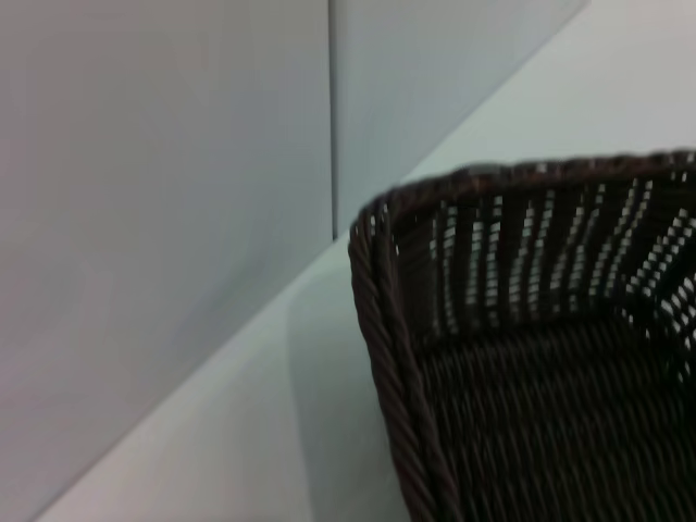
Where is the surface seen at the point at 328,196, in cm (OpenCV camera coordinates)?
(-0.7, -3.9, 37.7)

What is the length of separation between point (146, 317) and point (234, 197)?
0.219 feet

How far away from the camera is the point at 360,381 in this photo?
373 mm

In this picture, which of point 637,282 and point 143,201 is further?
point 637,282

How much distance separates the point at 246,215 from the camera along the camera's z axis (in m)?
0.319

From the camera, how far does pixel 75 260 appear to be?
24.3 cm

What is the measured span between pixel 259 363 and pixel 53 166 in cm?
19.0

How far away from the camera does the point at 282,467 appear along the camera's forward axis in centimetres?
34.2

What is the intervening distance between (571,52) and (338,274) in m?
0.308

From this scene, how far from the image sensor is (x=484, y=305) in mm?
387

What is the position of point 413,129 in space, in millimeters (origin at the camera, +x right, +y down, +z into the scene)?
(47, -86, 424)

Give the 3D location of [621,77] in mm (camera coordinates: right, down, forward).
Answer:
(228, -152, 545)

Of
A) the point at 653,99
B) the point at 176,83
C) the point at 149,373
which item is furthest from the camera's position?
the point at 653,99

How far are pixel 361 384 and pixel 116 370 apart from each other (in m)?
0.134

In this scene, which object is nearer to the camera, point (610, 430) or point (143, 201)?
point (143, 201)

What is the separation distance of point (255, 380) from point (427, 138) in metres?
0.201

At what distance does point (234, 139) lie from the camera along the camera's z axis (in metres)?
0.281

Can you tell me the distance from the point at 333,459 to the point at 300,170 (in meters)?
0.151

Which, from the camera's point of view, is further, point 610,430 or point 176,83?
point 610,430

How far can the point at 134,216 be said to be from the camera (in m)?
0.256

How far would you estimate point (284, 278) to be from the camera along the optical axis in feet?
1.274

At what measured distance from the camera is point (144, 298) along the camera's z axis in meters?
0.290

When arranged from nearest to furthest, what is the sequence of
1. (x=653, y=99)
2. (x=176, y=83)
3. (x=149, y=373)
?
1. (x=176, y=83)
2. (x=149, y=373)
3. (x=653, y=99)
